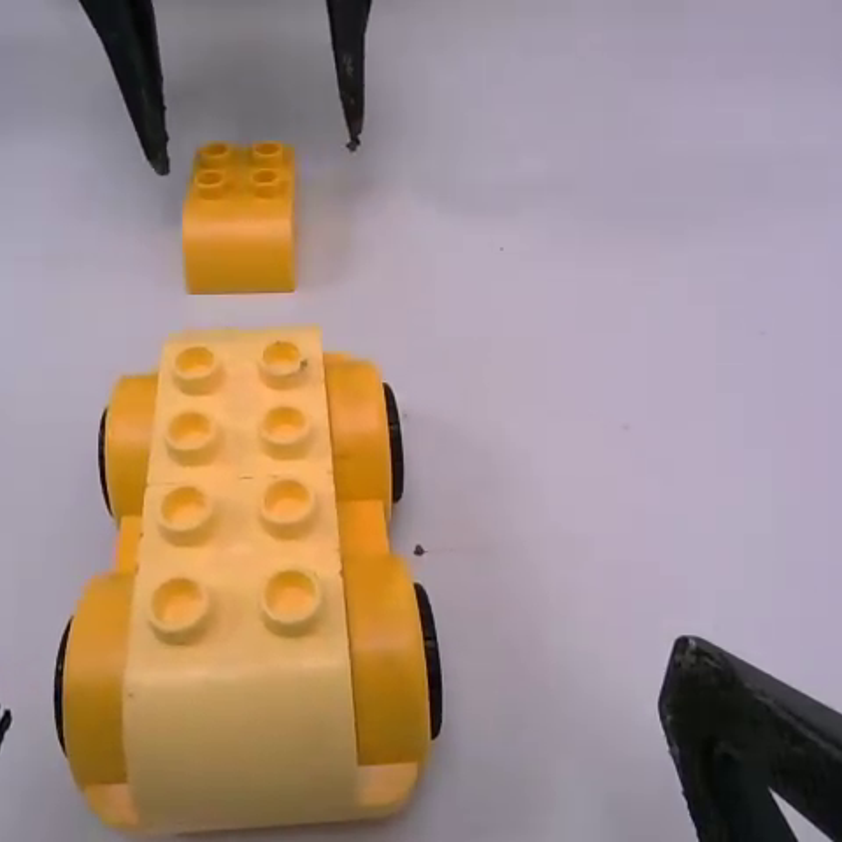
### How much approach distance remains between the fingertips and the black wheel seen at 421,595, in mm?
24 mm

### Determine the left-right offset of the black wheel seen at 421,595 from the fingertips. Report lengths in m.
0.016 m to the right

